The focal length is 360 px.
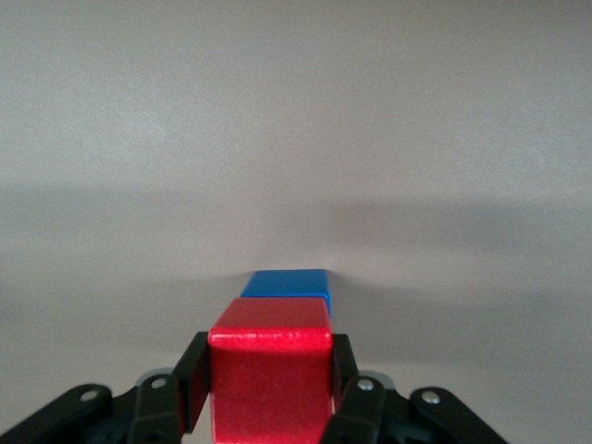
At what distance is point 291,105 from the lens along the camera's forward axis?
22.2cm

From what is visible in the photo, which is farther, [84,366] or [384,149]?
[84,366]

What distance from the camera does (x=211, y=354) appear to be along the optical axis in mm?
141

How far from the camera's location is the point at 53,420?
0.097 m

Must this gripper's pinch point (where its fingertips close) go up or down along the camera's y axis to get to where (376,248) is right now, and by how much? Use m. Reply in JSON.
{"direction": "up", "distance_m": 0.044}

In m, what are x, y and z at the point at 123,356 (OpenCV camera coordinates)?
(-0.123, 0.094, 0.250)

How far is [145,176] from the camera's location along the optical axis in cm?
23.3

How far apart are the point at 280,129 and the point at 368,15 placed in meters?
0.085

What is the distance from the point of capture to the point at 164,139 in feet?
0.751

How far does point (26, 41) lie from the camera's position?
0.225 m

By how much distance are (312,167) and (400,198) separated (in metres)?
0.059

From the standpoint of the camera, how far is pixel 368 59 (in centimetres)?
21.6

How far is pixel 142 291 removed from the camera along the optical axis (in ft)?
0.798

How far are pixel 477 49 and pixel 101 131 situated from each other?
9.45 inches

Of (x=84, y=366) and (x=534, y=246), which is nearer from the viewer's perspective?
(x=534, y=246)

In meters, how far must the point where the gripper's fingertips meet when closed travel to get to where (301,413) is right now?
0.029

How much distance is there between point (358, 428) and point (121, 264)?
20.5 cm

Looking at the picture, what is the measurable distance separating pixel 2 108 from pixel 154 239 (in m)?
0.129

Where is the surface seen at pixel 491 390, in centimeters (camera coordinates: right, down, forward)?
(13.1, 11.3, 24.0)

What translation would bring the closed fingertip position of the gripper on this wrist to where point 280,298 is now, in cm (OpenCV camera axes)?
(0.2, -2.2, 1.9)

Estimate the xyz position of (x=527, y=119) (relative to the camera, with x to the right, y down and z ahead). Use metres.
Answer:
(0.140, -0.063, 0.216)

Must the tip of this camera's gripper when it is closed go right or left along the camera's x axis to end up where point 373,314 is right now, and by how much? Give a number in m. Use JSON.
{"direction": "right", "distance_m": 0.060}

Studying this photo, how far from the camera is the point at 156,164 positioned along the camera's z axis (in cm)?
23.1

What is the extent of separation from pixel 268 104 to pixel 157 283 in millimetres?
140
